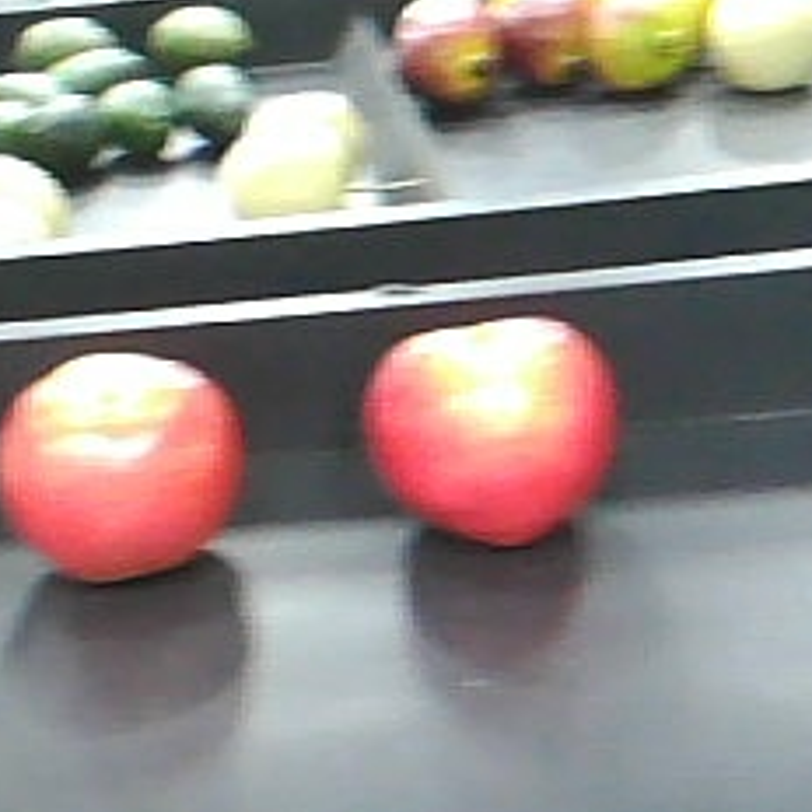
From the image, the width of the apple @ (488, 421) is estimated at 103 mm.
